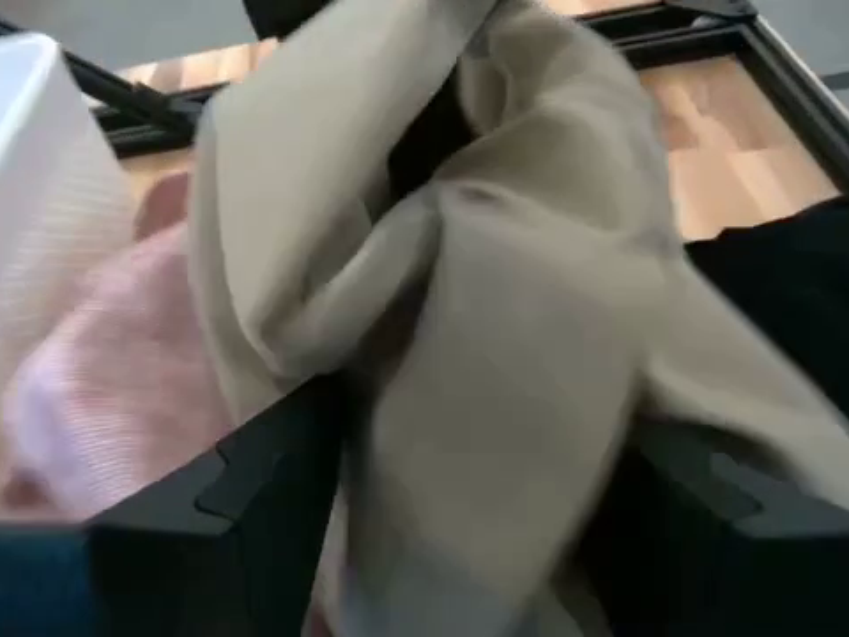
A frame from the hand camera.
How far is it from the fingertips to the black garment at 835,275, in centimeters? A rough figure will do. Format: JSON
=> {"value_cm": 21}
